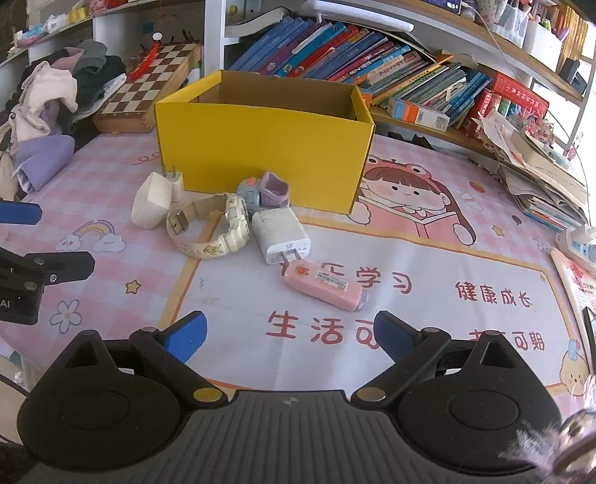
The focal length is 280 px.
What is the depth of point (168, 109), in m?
0.258
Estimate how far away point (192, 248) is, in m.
0.250
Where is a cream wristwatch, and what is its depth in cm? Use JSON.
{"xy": [230, 204], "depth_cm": 25.3}
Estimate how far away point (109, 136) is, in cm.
45.3
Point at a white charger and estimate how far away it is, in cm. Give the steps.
Position in the image: (278, 229)
Edges: (258, 243), (302, 225)
Size in pixels = sqrt((302 - 258)^2 + (243 - 225)^2) = 48 px
Actual size: about 4.6 cm
Depth = focal length * actual size / size in pixels = 280 * 4.6 / 48 = 26.8 cm
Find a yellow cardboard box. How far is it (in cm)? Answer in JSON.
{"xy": [232, 126], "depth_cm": 26.8}
